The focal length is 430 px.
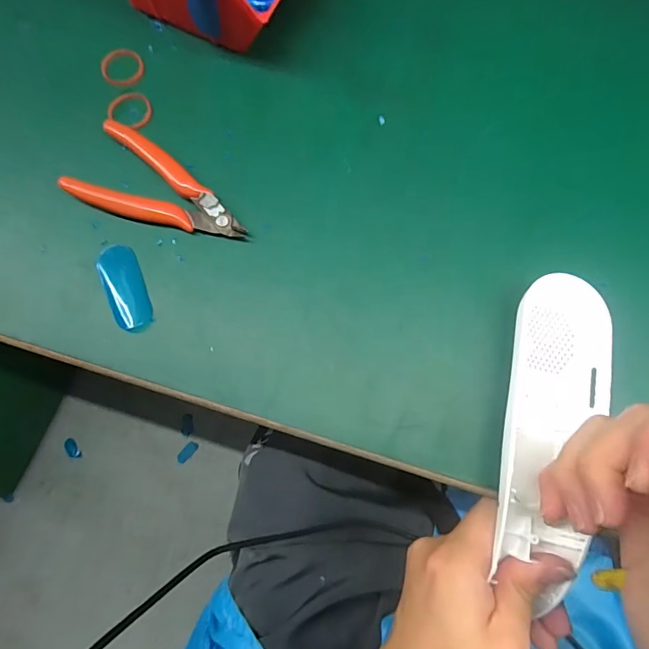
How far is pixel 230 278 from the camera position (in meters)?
0.269

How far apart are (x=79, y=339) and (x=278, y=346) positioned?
123mm

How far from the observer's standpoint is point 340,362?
10.06 inches

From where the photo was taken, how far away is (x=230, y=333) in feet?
0.858

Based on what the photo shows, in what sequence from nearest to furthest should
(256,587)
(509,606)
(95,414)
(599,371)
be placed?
(509,606)
(599,371)
(256,587)
(95,414)

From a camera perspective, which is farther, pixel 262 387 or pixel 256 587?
pixel 256 587

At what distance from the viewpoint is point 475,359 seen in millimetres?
257

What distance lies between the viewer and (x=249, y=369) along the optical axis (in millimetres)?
257

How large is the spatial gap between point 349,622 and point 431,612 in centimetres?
19.6

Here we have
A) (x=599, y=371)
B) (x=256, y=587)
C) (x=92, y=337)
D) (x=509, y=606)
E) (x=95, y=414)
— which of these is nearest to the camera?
(x=509, y=606)

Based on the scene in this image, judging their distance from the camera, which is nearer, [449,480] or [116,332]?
[449,480]

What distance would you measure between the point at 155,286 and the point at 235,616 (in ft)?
1.063

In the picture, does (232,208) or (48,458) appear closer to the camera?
(232,208)

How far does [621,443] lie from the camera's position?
0.557 feet

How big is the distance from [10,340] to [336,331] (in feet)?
0.670

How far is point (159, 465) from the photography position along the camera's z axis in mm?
997

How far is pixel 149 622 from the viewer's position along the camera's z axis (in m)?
0.878

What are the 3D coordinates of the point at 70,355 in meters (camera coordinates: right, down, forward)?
(-0.154, 0.019, 0.261)

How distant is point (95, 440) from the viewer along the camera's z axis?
1.007 metres

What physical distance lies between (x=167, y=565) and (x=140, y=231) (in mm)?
922

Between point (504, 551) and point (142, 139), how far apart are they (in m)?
0.330

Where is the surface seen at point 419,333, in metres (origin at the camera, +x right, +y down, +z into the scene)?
(0.058, 0.006, 0.261)

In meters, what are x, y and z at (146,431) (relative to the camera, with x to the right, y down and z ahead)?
(-0.411, 0.246, 0.996)
